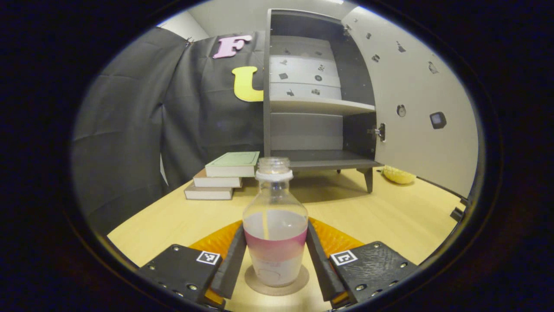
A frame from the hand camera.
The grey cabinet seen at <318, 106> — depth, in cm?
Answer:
about 40.6 cm
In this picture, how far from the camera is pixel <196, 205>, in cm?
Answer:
about 36.6 cm
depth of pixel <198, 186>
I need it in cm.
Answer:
about 42.2 cm
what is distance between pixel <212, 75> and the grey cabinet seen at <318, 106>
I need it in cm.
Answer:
about 80.5 cm
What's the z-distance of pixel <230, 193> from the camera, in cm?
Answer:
about 43.4 cm
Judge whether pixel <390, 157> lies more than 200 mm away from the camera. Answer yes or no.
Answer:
yes
